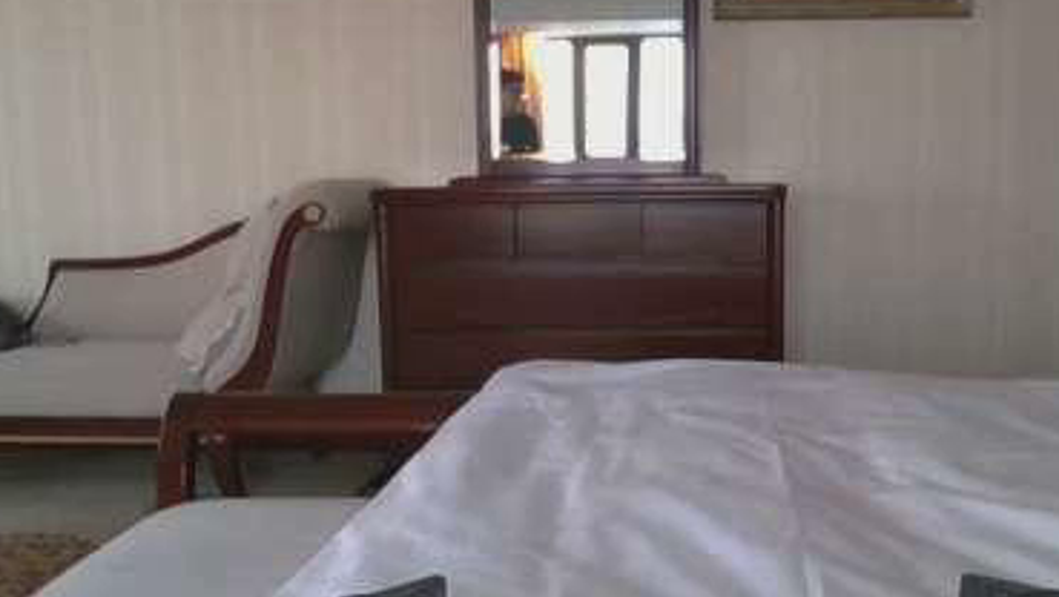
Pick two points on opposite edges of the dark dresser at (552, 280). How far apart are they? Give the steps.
Physical size ≈ 111.8 cm
Edges: (380, 288), (781, 271)
Size in the image = √((781 − 380)² + (288 − 271)²) = 401 px
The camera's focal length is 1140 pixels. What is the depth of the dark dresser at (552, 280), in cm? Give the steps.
Depth = focal length × physical size / size in the image = 1140 × 111.8 / 401 = 317.8 cm
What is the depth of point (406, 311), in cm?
317.0
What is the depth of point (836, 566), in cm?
87.0
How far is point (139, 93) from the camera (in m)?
3.566
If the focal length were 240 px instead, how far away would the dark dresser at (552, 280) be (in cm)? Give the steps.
Depth = focal length × physical size / size in the image = 240 × 111.8 / 401 = 66.9 cm
